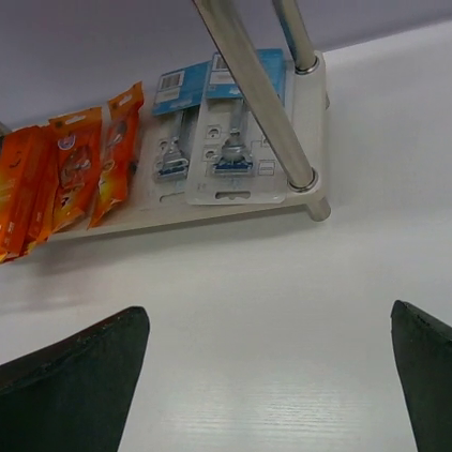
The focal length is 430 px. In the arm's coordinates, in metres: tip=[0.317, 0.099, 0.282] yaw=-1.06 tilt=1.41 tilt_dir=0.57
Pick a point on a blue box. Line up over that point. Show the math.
Blue box: pixel (181, 86)
Going straight down, the gripper lands at: (380, 424)
Error right in the picture ≈ -0.173 m
Error up in the picture ≈ 0.371 m
Picture right, in the arm's axes = (cos(yaw), sin(yaw)) = (cos(-1.06), sin(-1.06)) = (0.489, -0.872)
Picture up, in the arm's axes = (-sin(yaw), cos(yaw)) = (0.872, 0.489)
Move = error right × picture right + error up × picture up = -0.173 × (0.489, -0.872) + 0.371 × (0.872, 0.489) = (0.239, 0.332) m
New position = tip + move = (0.317, 0.099) + (0.239, 0.332) = (0.556, 0.431) m
Distance to move = √(0.239² + 0.332²) = 0.409 m
Already lined up (within 0.02 m)? 0.409 ≥ 0.02, so no
